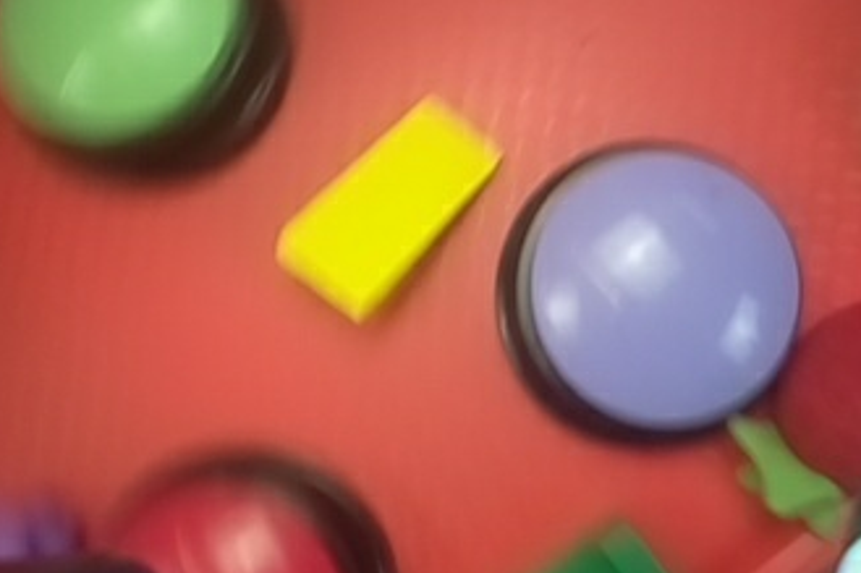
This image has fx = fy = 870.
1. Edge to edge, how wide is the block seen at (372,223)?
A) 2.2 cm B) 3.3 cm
B) 3.3 cm
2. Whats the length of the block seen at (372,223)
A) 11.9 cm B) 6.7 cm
B) 6.7 cm
